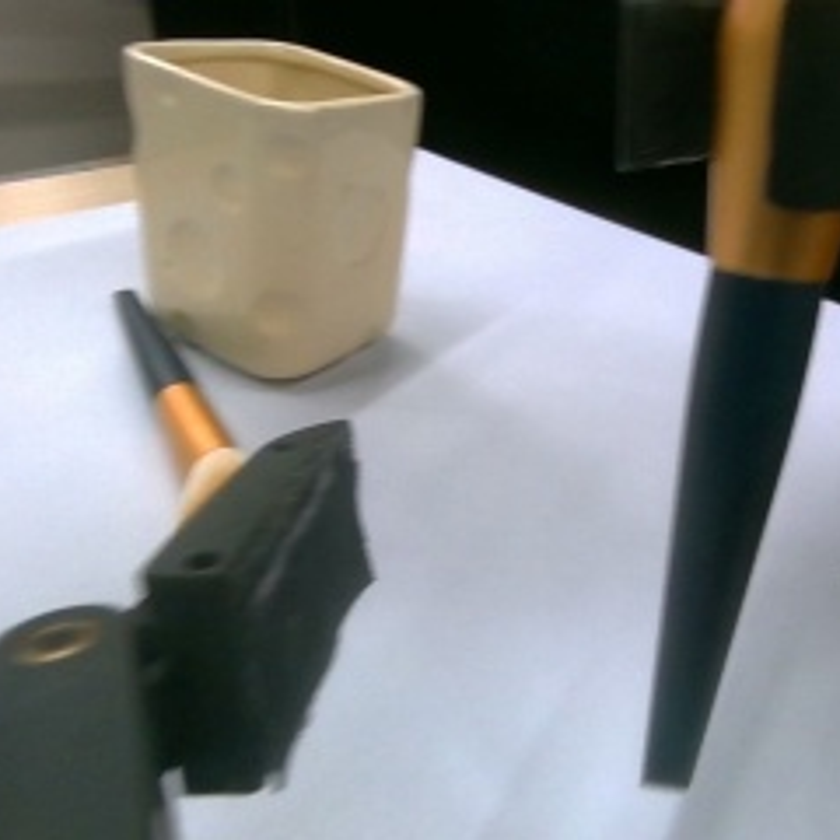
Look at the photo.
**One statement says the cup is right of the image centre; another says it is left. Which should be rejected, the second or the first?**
the first

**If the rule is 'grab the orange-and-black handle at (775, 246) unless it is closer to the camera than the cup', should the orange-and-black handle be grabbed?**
no

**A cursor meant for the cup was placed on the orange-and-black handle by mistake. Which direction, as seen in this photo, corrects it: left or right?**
left

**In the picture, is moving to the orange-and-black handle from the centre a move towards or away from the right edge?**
towards

